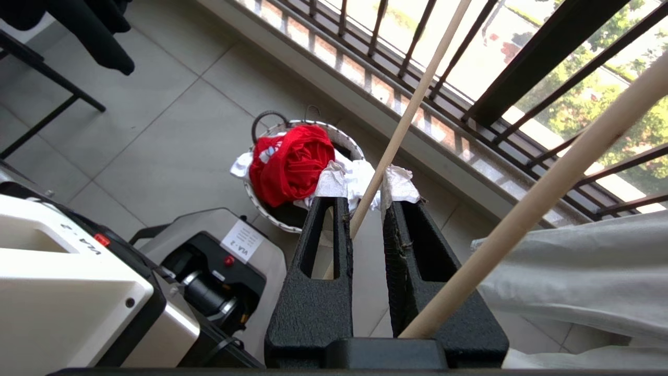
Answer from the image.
Question: Measure the width of the red garment seen at (284, 179) from the image. In cm, please.
Answer: 17.9

Question: Tell me the distance from the viewpoint to the red garment seen at (284, 179). In cm, please.
Answer: 92.0

Question: please estimate depth for the laundry basket seen at (286, 215)
In cm, please.
Answer: 100.7

Question: Tell me the actual length of the red garment seen at (284, 179). In cm, please.
Answer: 25.4

